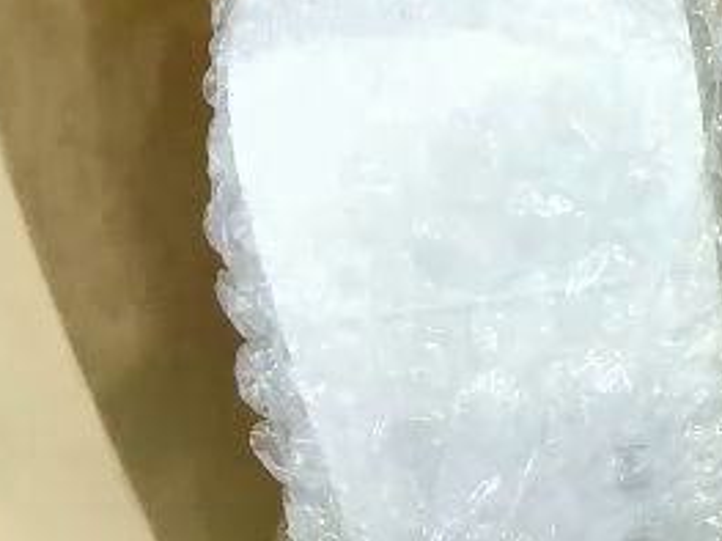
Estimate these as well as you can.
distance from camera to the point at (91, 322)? about 0.142 m
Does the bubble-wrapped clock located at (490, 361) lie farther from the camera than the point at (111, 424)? no
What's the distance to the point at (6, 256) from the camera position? about 0.138 m
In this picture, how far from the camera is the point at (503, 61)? about 0.090 m
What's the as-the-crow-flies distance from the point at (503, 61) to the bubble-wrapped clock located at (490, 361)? about 0.030 m
